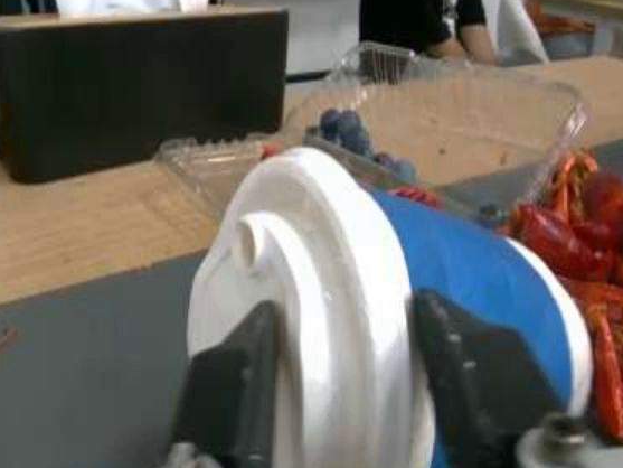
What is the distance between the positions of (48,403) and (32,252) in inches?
4.63

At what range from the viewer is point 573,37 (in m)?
2.035

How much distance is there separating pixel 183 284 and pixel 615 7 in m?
1.533

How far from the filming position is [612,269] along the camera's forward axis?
27.6 cm

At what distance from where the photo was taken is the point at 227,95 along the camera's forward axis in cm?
44.9

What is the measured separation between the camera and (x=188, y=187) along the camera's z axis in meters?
0.335

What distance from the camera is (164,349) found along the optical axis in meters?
0.236

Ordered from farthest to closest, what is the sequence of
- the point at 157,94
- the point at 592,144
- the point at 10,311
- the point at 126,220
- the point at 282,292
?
1. the point at 592,144
2. the point at 157,94
3. the point at 126,220
4. the point at 10,311
5. the point at 282,292

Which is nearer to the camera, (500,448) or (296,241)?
(500,448)

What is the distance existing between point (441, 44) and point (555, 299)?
1.729 metres

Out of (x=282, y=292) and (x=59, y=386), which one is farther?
(x=59, y=386)

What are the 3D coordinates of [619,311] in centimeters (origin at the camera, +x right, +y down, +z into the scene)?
(13.1, 2.5, 23.2)

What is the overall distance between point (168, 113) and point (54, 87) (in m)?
0.084

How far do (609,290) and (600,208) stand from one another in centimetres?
5.7

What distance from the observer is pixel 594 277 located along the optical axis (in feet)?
0.874

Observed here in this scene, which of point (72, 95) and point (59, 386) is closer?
point (59, 386)

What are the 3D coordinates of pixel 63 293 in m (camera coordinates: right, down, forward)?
(-0.123, 0.022, 0.266)

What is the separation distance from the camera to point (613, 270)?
276 mm

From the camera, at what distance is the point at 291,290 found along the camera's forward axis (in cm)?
12.0

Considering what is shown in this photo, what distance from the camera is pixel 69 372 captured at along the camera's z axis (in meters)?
0.220

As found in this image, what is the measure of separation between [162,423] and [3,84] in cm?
23.9

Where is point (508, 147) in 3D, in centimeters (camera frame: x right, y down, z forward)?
(17.5, -5.7, 49.4)

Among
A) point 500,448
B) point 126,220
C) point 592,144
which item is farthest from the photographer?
point 592,144
